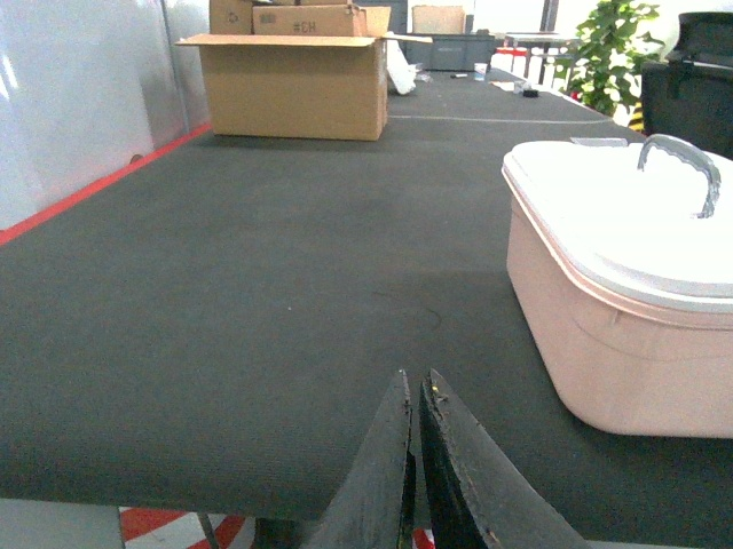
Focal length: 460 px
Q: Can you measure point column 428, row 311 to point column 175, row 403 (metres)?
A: Roughly 0.274 metres.
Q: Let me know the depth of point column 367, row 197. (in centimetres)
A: Roughly 85.7 centimetres.
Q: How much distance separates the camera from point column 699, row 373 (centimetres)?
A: Roughly 30.9 centimetres.
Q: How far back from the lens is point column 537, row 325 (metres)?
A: Roughly 0.443 metres.
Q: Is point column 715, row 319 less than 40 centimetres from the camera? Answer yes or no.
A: Yes.
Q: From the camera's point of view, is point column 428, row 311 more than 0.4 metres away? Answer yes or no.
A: Yes.
